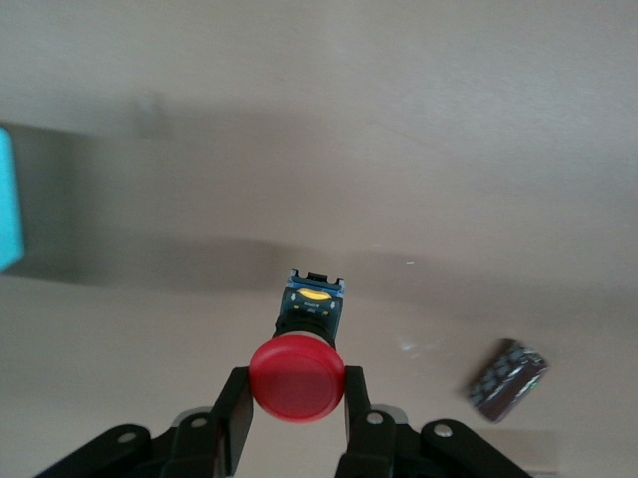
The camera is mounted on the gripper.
Input: Is the red button at (295,370) or point (152,291) the nearer one? Reply in plain English.
Output: The red button at (295,370), by the look of it.
Input: Are the camera and point (161,184) separated by more than 0.1 meters?
Output: Yes
Input: How far into the scene is point (293,272), counting from the camera? Reply in plain English.
Output: Looks like 0.207 meters.
Input: the depth at point (496,29)? Reply in plain English.
Output: Looks like 0.230 meters.
Input: From this vantage point, how far off is point (524,451)? Reply in plain English.
Output: Maybe 0.339 meters.
Input: I'd like the distance from the camera to point (312,148). Reply in plain English.
Output: It's 0.254 meters away.
